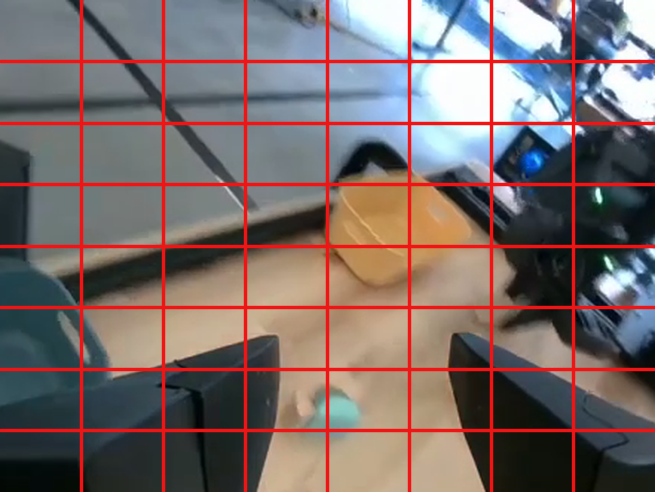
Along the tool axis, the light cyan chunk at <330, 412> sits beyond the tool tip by 7.4 inches.
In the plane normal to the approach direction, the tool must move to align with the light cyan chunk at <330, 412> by 0.1 inches to the left and 6.0 inches down.
